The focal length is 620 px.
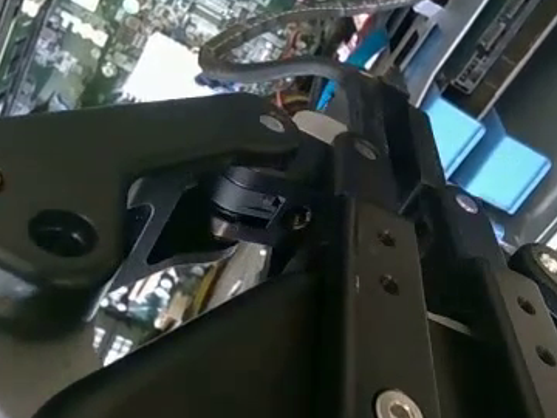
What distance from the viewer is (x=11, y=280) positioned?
0.226 ft

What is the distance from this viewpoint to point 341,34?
0.968 feet

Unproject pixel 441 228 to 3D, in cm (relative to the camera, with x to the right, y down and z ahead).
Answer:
(3.1, 0.4, 11.6)

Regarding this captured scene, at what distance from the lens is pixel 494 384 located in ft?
0.269

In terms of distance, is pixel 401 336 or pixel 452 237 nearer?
pixel 401 336

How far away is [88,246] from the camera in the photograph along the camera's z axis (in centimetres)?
7.5

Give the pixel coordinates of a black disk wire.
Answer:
(269, 68)

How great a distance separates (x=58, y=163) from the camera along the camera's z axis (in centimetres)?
8.2

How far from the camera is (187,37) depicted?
13.41 inches

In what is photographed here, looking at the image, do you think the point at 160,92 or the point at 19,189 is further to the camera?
the point at 160,92

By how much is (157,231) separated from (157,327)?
1.180 feet

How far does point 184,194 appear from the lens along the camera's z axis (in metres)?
0.104

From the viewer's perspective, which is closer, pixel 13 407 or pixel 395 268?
pixel 13 407

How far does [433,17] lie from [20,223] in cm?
20.8

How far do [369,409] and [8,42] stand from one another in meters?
0.326

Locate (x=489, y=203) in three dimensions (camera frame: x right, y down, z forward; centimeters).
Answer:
(7.9, -0.2, 22.4)

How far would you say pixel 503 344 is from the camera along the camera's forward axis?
0.083 metres

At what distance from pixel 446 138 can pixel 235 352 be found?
0.503 ft
